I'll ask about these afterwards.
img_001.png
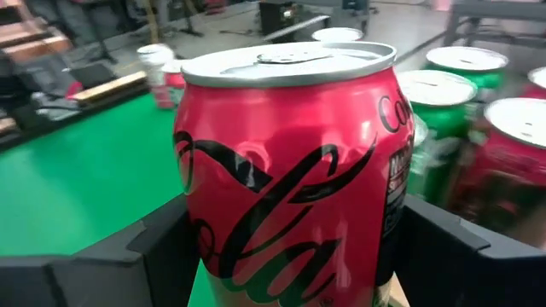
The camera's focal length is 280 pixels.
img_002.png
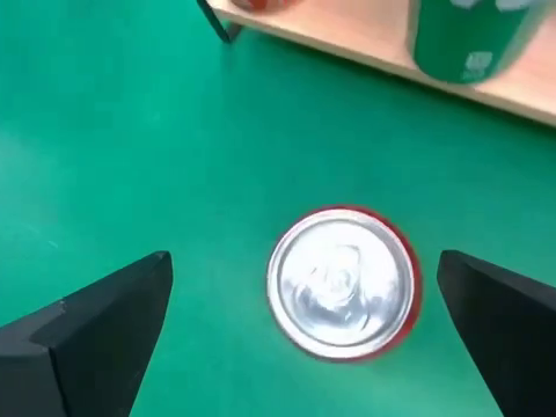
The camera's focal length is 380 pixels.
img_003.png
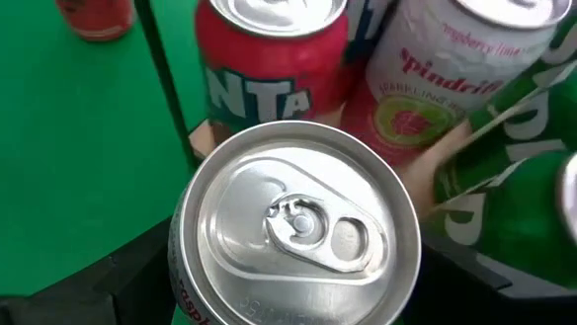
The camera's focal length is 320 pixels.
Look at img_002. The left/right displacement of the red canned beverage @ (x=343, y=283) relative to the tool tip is 13 millimeters right.
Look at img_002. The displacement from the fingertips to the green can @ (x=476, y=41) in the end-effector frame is 83 millimeters right, 67 millimeters up and 97 millimeters forward.
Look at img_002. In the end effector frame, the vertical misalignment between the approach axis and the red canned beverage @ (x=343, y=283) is 19 millimeters down.
